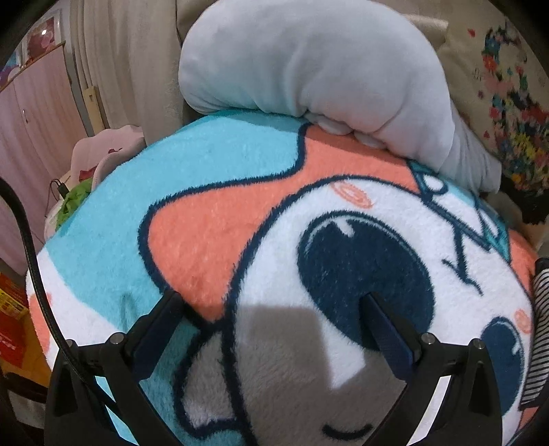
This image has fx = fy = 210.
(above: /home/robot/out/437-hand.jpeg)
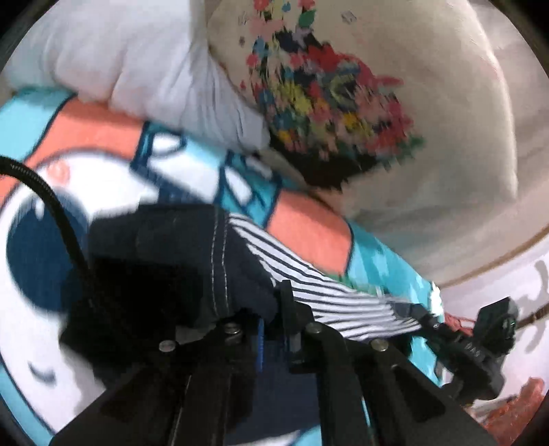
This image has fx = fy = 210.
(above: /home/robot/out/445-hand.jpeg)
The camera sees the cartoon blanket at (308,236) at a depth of 9.2 inches.
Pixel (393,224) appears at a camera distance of 13.2 inches.
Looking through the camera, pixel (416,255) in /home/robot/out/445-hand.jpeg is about 15.7 inches away.
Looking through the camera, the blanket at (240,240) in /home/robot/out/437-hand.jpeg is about 5.1 inches away.
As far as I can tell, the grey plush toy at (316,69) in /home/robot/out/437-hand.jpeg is 5.6 inches from the camera.
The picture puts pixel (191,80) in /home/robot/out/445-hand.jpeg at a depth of 5.5 inches.
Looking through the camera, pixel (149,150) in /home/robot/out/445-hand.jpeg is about 6.4 inches away.
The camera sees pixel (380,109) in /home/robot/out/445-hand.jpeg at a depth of 4.7 inches.
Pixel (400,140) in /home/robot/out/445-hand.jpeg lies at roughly 5.3 inches from the camera.
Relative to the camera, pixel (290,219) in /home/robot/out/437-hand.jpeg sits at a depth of 5.5 inches.
